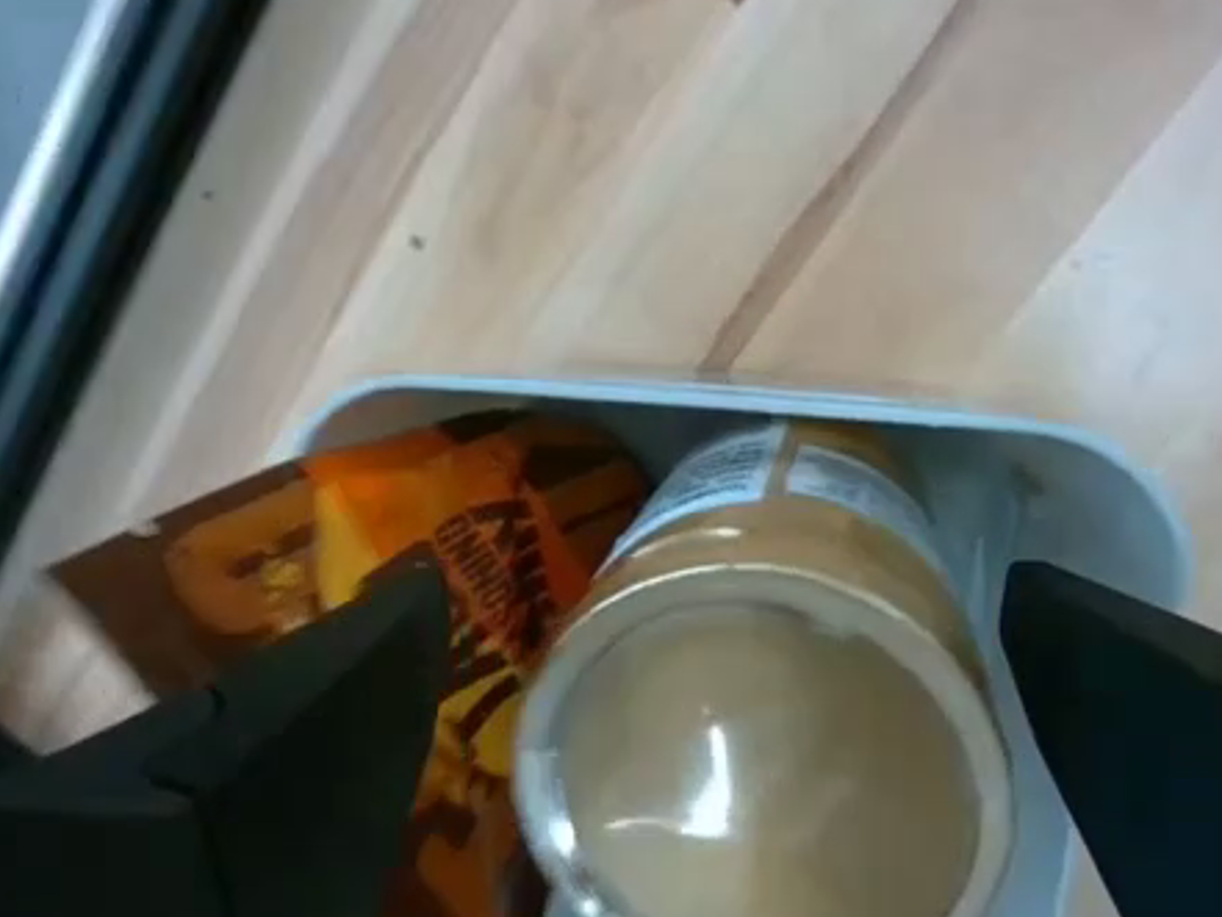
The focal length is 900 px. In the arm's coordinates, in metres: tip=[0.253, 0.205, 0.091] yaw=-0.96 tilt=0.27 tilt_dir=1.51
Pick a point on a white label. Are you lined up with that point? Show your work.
White label: at (818, 477)
Going straight down, the gripper lands at: (728, 599)
Error right in the picture ≈ 0.010 m
Error up in the picture ≈ 0.010 m
Picture right, in the arm's axes = (cos(yaw), sin(yaw)) = (cos(-0.96), sin(-0.96)) = (0.574, -0.819)
Picture up, in the arm's axes = (-sin(yaw), cos(yaw)) = (0.819, 0.574)
Move = error right × picture right + error up × picture up = 0.010 × (0.574, -0.819) + 0.010 × (0.819, 0.574) = (0.014, -0.002) m
Target = tip + move = (0.253, 0.205) + (0.014, -0.002) = (0.267, 0.203) m
Distance to move = √(0.014² + (-0.002)²) = 0.014 m
Lined up (within 0.02 m)? 0.014 < 0.02, so yes
